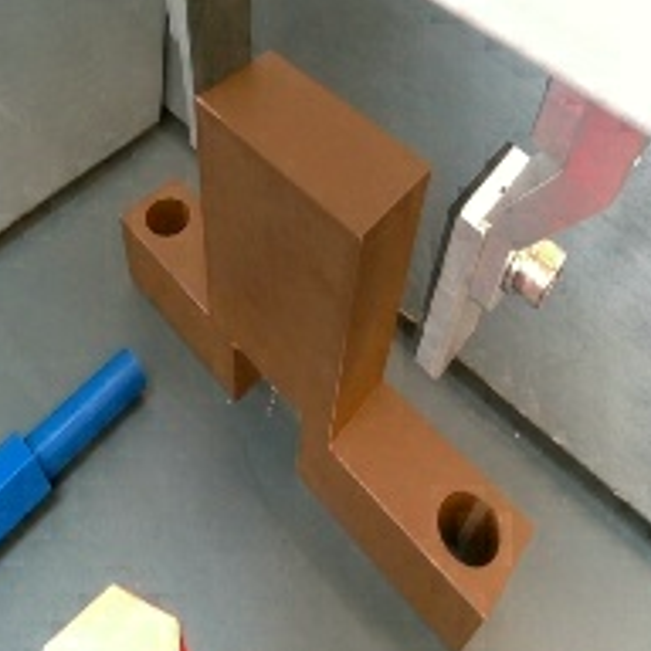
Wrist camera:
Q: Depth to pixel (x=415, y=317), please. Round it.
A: About 0.24 m.
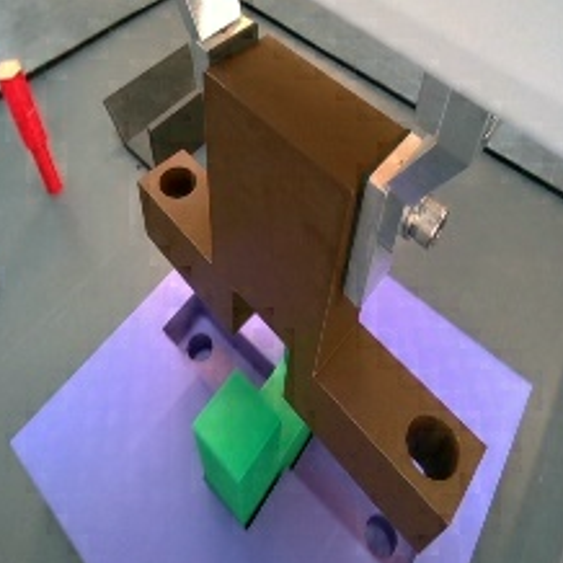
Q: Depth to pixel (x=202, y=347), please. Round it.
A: About 0.30 m.
